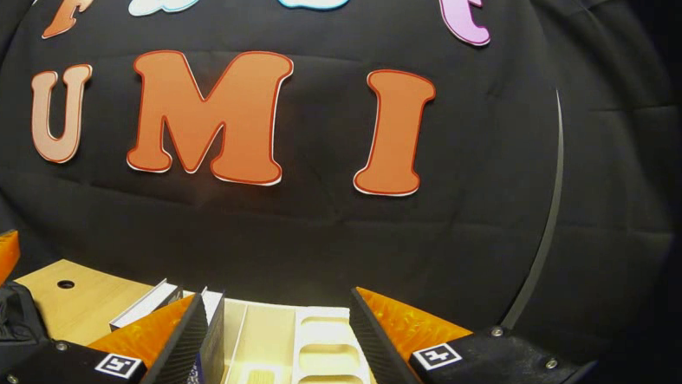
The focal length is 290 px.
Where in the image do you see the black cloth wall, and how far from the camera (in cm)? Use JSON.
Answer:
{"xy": [274, 226], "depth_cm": 59.5}

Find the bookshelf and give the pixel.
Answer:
(318, 383)

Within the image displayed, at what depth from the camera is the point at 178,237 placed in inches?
22.50

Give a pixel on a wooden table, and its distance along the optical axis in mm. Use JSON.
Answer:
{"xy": [84, 301], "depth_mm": 415}

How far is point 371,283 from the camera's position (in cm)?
69.3

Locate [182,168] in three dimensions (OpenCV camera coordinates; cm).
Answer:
(-33.2, -5.4, 51.6)

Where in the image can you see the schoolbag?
(2, 326)

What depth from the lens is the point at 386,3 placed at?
0.510 m

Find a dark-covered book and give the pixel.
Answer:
[206,366]

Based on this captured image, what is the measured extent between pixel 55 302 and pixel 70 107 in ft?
1.910

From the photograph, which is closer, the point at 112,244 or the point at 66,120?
the point at 66,120

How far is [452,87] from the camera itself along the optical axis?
1.921 ft

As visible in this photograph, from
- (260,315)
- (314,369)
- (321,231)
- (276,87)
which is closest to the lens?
(314,369)

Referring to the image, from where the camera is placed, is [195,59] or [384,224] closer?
[195,59]

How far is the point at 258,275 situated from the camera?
63.7 centimetres

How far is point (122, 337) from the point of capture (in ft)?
0.239

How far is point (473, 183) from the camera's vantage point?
2.166ft

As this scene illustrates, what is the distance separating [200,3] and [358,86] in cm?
43.1

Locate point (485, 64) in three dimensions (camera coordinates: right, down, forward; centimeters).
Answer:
(41.3, -35.6, 59.4)

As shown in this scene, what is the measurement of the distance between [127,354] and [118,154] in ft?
2.025

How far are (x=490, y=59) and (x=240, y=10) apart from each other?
64.5 centimetres

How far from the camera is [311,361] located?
1.039ft
